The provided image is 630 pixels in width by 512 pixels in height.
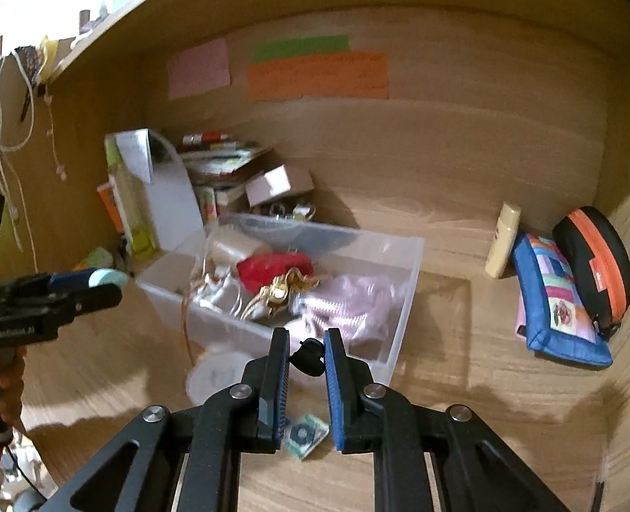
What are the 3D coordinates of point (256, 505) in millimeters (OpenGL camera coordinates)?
(-39, -173, -135)

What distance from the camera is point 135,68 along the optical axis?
383mm

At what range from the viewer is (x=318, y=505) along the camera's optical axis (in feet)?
0.45

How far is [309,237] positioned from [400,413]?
0.874 feet

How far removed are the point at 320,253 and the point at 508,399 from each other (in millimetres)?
256

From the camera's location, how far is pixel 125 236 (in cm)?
44.3

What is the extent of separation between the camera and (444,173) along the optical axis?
1.082 feet

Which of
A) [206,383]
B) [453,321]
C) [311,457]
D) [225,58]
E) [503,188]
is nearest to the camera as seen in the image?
[311,457]

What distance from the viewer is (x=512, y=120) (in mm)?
253

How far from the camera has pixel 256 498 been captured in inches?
5.51

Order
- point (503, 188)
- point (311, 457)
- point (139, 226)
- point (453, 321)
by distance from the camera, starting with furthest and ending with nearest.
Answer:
point (139, 226), point (503, 188), point (453, 321), point (311, 457)

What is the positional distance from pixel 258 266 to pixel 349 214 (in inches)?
7.80

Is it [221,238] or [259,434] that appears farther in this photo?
[221,238]

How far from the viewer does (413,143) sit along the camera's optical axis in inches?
12.87

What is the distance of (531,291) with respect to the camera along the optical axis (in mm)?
224

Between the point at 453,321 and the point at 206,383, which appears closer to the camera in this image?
the point at 206,383

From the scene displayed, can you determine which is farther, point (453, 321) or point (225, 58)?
point (225, 58)

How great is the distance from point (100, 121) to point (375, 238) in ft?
1.66

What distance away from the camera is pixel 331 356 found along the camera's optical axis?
9.5 cm

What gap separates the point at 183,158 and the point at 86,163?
19.6 cm

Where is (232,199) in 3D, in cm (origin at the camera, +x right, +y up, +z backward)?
(-11.2, 7.8, -36.7)

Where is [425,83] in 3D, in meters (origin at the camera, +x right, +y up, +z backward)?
(0.137, 0.212, -0.277)

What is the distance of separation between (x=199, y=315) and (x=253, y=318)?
48 millimetres
